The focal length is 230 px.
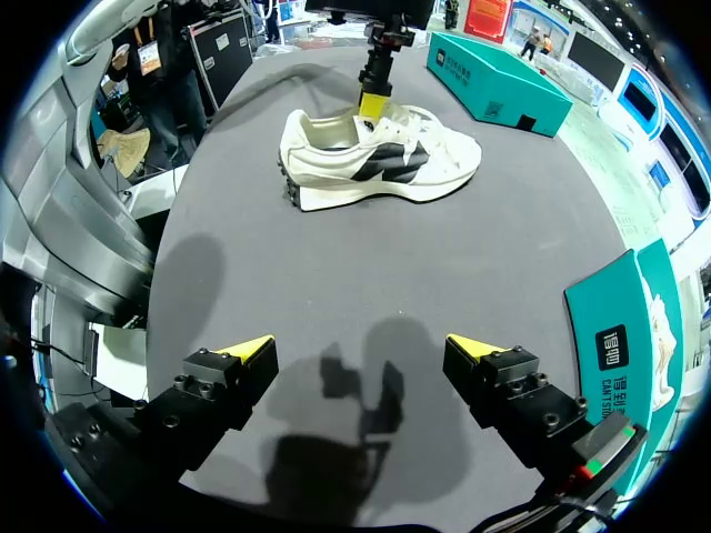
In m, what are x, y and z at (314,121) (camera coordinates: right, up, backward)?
(-0.056, 0.163, -0.251)

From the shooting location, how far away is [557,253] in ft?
0.92

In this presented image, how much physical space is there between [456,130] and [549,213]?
242 mm

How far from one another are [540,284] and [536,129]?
455 millimetres

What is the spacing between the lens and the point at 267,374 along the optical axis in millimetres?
88

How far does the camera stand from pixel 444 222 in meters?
0.30

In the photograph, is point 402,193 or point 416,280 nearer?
point 416,280

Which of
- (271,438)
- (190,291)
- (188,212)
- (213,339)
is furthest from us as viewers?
(188,212)

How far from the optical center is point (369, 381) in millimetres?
215

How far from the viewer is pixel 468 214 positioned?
1.003 feet

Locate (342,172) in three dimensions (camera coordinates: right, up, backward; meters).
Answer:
(-0.020, 0.093, -0.253)

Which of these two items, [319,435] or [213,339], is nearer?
[319,435]

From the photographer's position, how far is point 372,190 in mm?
295

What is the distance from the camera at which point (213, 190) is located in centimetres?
32.4

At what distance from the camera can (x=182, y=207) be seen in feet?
1.02

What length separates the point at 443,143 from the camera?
273mm

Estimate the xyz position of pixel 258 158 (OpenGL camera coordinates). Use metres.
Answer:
(-0.175, 0.167, -0.353)

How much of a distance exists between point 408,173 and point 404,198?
4.5 cm

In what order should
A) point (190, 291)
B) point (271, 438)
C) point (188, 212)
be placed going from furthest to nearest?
point (188, 212), point (190, 291), point (271, 438)

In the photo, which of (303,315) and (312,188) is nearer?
(303,315)

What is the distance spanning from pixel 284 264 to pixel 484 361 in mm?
242

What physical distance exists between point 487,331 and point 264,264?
276 millimetres

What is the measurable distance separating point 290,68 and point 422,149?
0.64m
